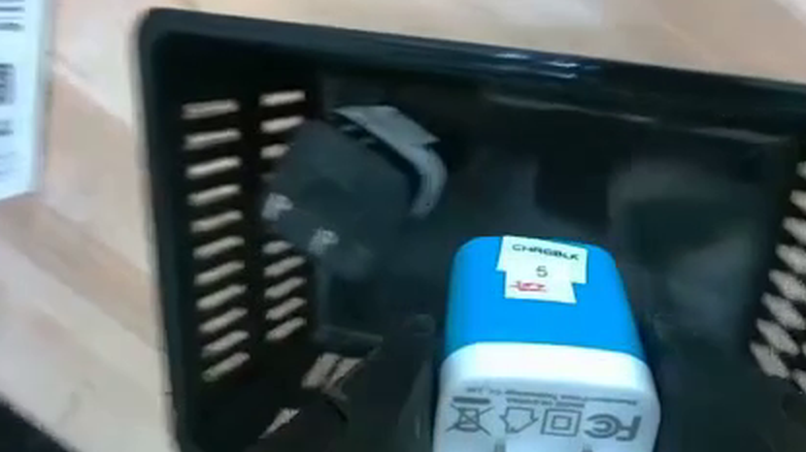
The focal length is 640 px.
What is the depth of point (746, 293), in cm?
16.4
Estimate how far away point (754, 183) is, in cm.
15.4
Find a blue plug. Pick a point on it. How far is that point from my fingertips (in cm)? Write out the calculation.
Where the fingertips would meet: pixel (547, 350), depth ~ 10.9 cm
Blue plug: pixel (538, 379), depth ~ 8.5 cm
Ahead = object depth - fingertip depth = 8.5 - 10.9 = -2.4 cm
Right of the fingertips ~ -0.4 cm
Down from the fingertips ~ 0.0 cm
Distance = sqrt(ahead**2 + right**2 + down**2) = sqrt((-2.4)**2 + (-0.4)**2 + 0.0**2) = 2.4 cm
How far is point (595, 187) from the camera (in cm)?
16.4
